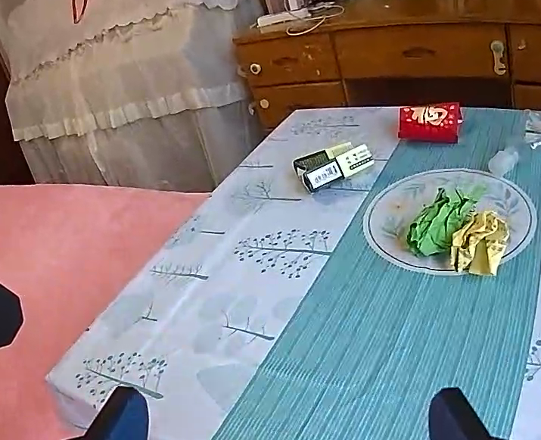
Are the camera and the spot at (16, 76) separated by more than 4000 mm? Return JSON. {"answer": false}
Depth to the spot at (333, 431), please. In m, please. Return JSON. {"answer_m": 0.338}
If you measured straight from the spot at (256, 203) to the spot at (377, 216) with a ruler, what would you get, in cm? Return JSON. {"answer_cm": 18.5}
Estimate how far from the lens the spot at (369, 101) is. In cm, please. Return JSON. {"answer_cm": 132.5}
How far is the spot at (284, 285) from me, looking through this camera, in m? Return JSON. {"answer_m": 0.499}
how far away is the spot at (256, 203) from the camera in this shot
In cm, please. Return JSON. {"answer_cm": 65.8}
